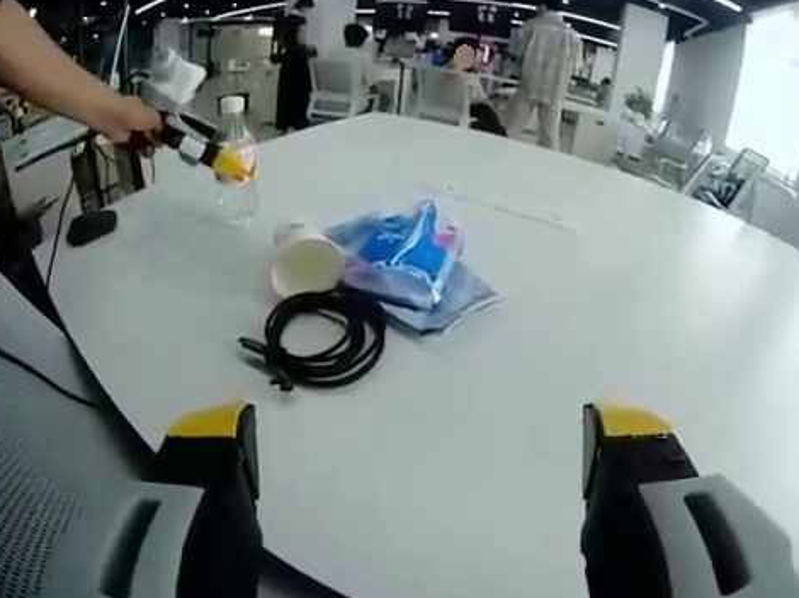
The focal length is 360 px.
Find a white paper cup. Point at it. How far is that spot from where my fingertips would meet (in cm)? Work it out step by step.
Where the fingertips would meet: pixel (448, 400), depth ≈ 12.8 cm
White paper cup: pixel (308, 262), depth ≈ 34.6 cm
Forward = object depth - fingertip depth = 34.6 - 12.8 = 21.8 cm
Right of the fingertips ≈ -12.1 cm
Down from the fingertips ≈ -4.7 cm
Total distance = √(forward² + right² + down²) = √(21.8² + (-12.1)² + (-4.7)²) = 25.4 cm
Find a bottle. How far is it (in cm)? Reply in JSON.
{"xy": [233, 169], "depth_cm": 40.1}
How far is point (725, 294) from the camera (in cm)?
43.9
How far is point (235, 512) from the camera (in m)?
0.062
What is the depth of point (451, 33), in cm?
299.5
